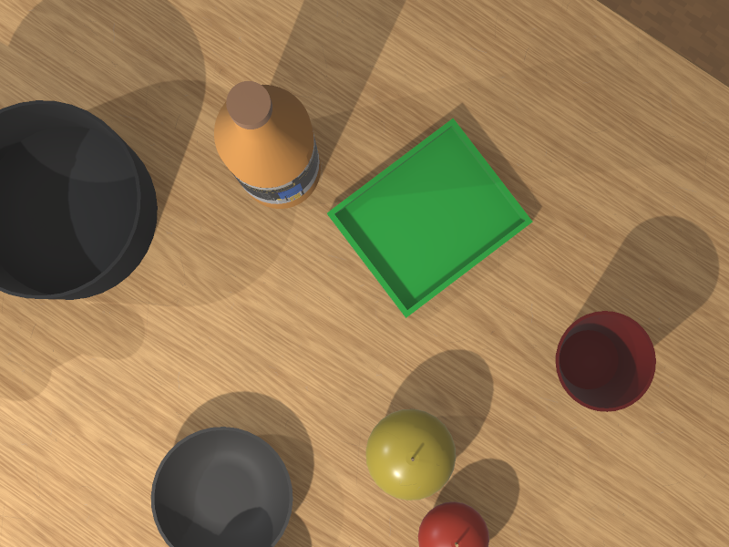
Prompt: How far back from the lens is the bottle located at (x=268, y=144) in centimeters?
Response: 85.2

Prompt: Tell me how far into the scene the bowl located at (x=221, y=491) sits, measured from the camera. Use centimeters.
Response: 106.3

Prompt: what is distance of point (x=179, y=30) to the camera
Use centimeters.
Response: 109.1

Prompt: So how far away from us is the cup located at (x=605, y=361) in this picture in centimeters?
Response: 107.0

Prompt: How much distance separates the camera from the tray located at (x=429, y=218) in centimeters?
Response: 107.8

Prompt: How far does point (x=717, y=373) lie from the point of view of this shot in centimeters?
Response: 107.4

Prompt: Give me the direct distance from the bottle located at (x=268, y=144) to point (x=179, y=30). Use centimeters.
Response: 29.3

